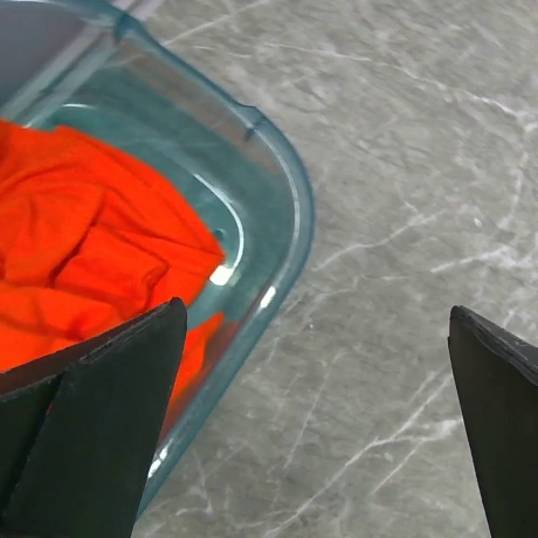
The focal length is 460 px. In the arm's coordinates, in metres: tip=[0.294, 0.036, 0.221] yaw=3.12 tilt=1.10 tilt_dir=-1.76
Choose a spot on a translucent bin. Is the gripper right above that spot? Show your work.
Translucent bin: pixel (295, 199)
Where the gripper would land: (260, 328)
Gap right in the image ≈ 0.018 m
Gap up in the image ≈ 0.080 m
Image right, in the arm's axes = (cos(yaw), sin(yaw)) = (cos(3.12), sin(3.12)) = (-1.000, 0.022)
Image up, in the arm's axes = (-sin(yaw), cos(yaw)) = (-0.022, -1.000)
Move = gap right × image right + gap up × image up = 0.018 × (-1.000, 0.022) + 0.080 × (-0.022, -1.000) = (-0.020, -0.080) m
New position = tip + move = (0.294, 0.036) + (-0.020, -0.080) = (0.274, -0.044) m
Distance to move = √((-0.020)² + (-0.080)²) = 0.082 m
Lined up (within 0.02 m)? 0.082 ≥ 0.02, so no
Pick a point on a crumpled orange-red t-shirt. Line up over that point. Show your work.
Crumpled orange-red t-shirt: pixel (66, 235)
Where the gripper would land: (260, 328)
Gap right in the image ≈ -0.121 m
Gap up in the image ≈ 0.059 m
Image right, in the arm's axes = (cos(yaw), sin(yaw)) = (cos(3.12), sin(3.12)) = (-1.000, 0.022)
Image up, in the arm's axes = (-sin(yaw), cos(yaw)) = (-0.022, -1.000)
Move = gap right × image right + gap up × image up = -0.121 × (-1.000, 0.022) + 0.059 × (-0.022, -1.000) = (0.120, -0.062) m
New position = tip + move = (0.294, 0.036) + (0.120, -0.062) = (0.414, -0.026) m
Distance to move = √(0.120² + (-0.062)²) = 0.135 m
Lined up before moving (within 0.02 m)? 0.135 ≥ 0.02, so no
